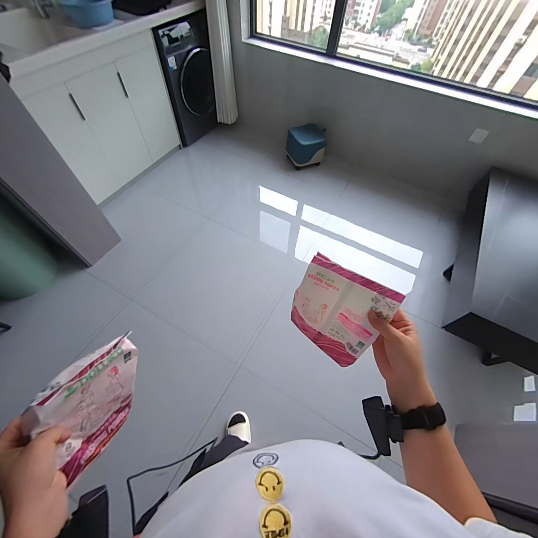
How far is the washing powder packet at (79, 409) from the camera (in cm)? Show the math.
Opposite edges: (26, 437), (131, 331)
True span ≈ 24.9 cm
Apparent span = √((131 − 26)² + (437 − 331)²) = 149 px
Focal length ≈ 250 px
Distance = focal length × true span / apparent span = 250 × 24.9 / 149 = 41.8 cm
